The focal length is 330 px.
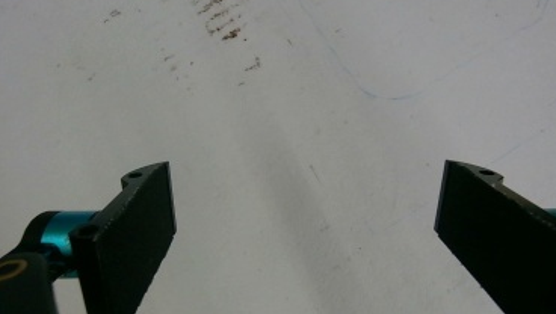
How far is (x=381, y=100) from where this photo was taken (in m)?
0.26

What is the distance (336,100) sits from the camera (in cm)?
25.6

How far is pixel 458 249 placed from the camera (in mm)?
95

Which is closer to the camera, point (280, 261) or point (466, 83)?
point (280, 261)

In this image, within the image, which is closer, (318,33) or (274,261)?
(274,261)

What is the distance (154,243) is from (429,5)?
0.28 m

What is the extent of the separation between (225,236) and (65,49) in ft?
0.68

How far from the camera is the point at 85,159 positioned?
0.25m

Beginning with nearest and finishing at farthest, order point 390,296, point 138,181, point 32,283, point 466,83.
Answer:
point 32,283
point 138,181
point 390,296
point 466,83

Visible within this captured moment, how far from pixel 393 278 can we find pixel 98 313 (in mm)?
211

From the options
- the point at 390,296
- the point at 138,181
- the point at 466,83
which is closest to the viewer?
the point at 138,181

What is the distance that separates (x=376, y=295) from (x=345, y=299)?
22 millimetres

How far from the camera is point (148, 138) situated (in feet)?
0.83

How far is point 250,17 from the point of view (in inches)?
10.66

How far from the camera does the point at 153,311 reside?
22.9 cm

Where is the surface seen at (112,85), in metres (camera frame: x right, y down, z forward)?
(-0.134, -0.058, 0.262)

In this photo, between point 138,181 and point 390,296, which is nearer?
point 138,181

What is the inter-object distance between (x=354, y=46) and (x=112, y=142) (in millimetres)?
206

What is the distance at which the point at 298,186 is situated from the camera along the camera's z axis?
24.4cm

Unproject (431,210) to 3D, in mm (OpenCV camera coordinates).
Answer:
(111, 39, 240)

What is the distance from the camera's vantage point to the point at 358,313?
0.23 meters

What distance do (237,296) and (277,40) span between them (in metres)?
0.20

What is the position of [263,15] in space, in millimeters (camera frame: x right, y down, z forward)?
(-12, -117, 271)
